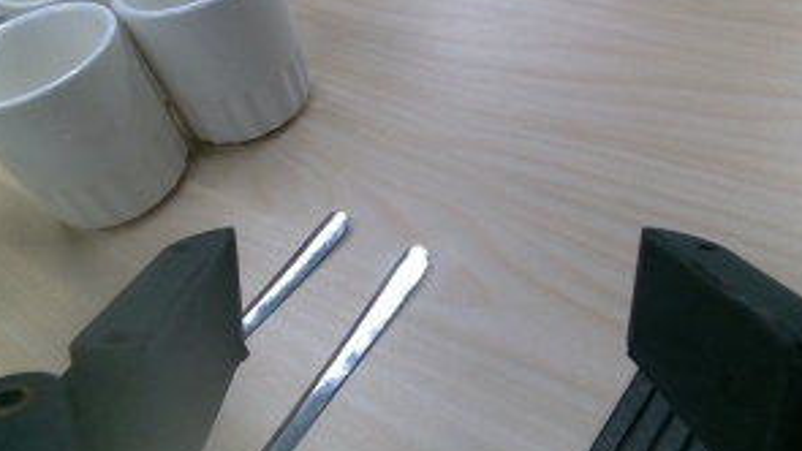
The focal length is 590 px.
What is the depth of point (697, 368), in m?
0.084
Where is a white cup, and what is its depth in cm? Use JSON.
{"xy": [47, 91], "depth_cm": 18.9}
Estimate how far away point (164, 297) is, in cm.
7.7
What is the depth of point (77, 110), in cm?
19.8
